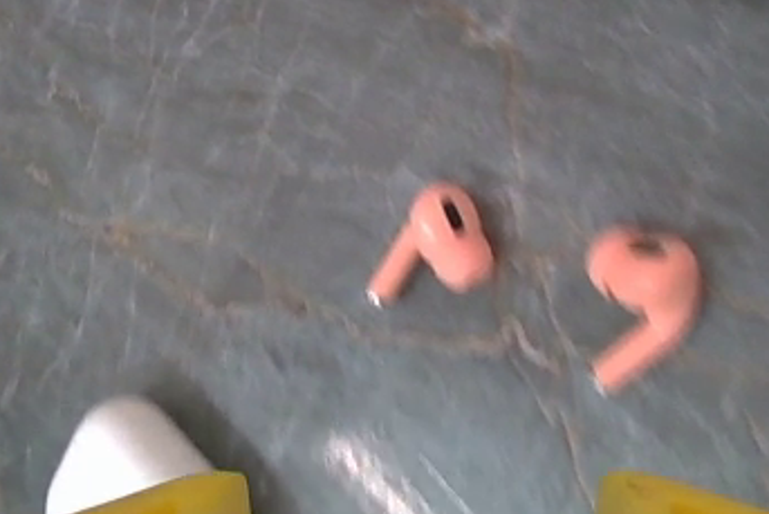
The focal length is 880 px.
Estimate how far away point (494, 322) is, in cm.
18.8
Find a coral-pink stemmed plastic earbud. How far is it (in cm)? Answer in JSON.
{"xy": [646, 272], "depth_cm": 16.2}
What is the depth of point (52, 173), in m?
0.268
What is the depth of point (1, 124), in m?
0.284
